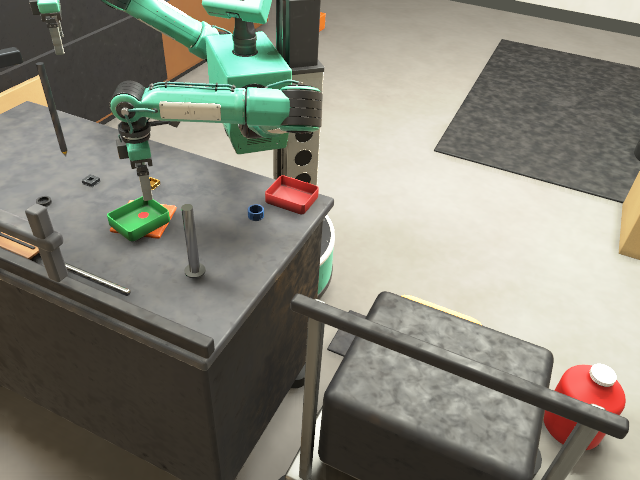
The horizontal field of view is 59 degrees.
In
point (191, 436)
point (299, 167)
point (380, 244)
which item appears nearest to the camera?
point (191, 436)

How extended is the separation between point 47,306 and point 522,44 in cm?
445.5

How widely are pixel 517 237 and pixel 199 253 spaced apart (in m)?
1.875

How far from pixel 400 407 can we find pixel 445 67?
11.468ft

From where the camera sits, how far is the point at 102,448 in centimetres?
180.7

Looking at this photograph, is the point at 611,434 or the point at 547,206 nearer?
the point at 611,434

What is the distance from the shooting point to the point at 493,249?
2667 mm

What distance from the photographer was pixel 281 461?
1806 mm

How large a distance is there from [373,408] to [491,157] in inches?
91.26

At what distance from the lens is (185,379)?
4.024 ft

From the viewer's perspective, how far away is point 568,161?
3.281 m

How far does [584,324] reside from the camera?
7.647 ft

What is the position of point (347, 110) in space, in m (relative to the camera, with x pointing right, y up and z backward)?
(0.179, 0.844, -3.654)

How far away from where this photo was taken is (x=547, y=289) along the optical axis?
2.478 meters

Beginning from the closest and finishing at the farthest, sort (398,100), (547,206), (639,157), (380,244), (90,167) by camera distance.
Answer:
(90,167) < (380,244) < (547,206) < (639,157) < (398,100)

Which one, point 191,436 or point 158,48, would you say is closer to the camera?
point 191,436

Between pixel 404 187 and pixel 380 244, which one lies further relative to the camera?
pixel 404 187

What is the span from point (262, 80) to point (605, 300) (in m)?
1.777

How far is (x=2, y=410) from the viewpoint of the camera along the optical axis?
6.203ft

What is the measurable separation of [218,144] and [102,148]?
159.1 cm

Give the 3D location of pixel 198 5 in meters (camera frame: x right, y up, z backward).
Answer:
(-0.826, 1.594, -3.809)

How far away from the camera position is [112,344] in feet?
4.201

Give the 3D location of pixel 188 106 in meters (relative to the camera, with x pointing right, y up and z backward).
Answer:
(-0.279, 0.284, -1.190)
